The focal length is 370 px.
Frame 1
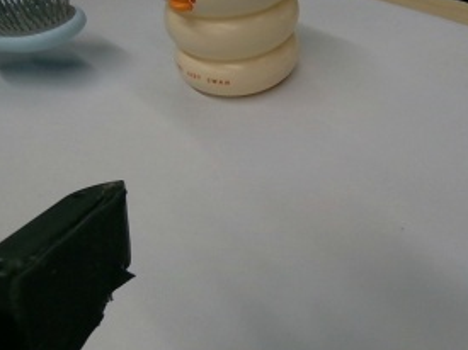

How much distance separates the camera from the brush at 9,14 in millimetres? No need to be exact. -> 317 mm
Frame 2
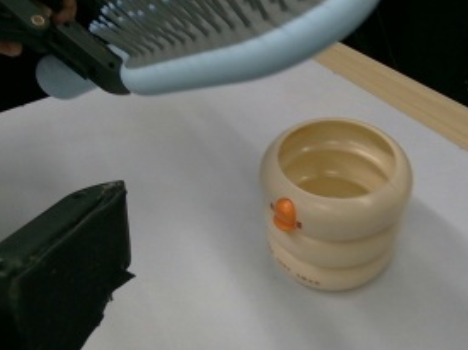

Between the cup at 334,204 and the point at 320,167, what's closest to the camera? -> the cup at 334,204
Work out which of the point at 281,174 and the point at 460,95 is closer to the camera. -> the point at 281,174
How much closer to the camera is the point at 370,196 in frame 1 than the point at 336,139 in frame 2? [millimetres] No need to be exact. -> 60 mm
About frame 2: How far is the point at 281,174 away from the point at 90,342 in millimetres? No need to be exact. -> 186 mm
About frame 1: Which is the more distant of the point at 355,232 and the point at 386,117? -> the point at 386,117
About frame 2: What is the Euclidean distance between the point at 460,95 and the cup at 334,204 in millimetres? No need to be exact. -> 1448 mm
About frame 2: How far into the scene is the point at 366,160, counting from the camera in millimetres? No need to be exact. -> 265 mm
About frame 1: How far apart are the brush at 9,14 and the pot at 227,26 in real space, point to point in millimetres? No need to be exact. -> 195 mm
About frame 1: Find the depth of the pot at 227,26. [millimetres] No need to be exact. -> 245 mm
